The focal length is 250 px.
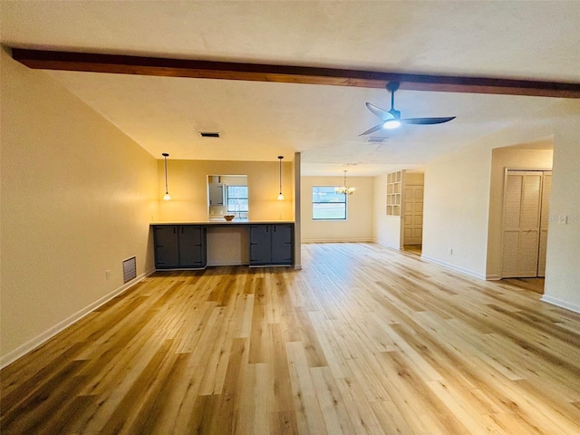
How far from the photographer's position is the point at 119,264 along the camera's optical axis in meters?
3.94

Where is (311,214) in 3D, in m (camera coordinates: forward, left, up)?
(9.31, -0.78, 0.12)

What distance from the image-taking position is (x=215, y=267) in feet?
18.7

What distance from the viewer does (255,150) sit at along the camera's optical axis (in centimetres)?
519

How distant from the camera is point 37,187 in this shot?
95.7 inches

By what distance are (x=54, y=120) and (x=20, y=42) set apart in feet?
2.34

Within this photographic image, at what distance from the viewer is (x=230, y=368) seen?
6.88ft

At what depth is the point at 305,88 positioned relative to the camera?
3072 millimetres

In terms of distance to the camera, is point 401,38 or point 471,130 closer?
point 401,38

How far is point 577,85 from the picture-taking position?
2904 mm

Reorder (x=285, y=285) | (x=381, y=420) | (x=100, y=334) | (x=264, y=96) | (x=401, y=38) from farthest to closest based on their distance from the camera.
(x=285, y=285) > (x=264, y=96) > (x=100, y=334) > (x=401, y=38) > (x=381, y=420)

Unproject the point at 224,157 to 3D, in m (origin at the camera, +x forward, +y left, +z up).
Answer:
(5.59, 1.45, 1.33)

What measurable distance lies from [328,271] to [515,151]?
3.98 m

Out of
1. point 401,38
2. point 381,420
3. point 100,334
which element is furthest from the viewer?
point 100,334

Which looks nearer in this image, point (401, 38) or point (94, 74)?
point (401, 38)

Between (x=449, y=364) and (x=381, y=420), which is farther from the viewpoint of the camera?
(x=449, y=364)

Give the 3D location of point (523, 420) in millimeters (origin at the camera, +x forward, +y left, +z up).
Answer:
(1588, -1459, -1267)

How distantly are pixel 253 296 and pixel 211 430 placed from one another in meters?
2.29

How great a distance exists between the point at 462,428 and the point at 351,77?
116 inches

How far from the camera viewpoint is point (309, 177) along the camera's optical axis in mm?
9297

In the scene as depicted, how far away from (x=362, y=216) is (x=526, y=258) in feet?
17.0

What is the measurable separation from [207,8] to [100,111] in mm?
2470

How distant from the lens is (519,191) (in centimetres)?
462
